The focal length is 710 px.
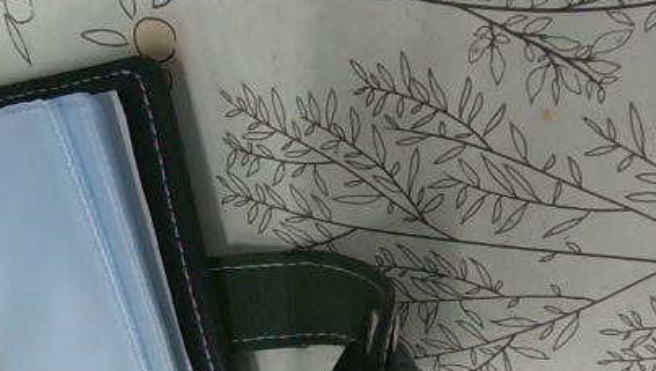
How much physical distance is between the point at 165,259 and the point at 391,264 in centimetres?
4.8

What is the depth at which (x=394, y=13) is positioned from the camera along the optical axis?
0.438 feet

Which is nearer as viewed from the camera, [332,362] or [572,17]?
[572,17]

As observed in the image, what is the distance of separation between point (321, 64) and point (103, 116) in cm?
4.6

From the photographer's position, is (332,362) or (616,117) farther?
(332,362)

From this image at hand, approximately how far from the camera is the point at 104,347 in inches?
6.43

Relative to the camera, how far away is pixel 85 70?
15.5 centimetres

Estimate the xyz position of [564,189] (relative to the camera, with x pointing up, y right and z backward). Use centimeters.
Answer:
(-0.1, 4.4, -13.0)

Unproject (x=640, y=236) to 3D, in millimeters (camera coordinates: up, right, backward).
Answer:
(-9, 59, -128)

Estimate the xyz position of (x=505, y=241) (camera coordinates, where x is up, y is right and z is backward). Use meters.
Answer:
(-0.011, 0.035, -0.136)

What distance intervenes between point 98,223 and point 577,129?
0.328 feet

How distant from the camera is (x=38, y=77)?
15.9 centimetres

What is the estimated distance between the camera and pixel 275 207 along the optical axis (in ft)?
0.488

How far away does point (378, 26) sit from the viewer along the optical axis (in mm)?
135

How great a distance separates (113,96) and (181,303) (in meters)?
0.045

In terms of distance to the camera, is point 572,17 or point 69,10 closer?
point 572,17

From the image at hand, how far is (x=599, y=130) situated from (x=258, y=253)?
0.074 meters

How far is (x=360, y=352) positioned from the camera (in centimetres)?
13.5

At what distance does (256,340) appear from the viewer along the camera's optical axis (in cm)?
15.6

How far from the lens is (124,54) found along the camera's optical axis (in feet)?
0.498

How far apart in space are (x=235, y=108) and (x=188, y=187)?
20 mm
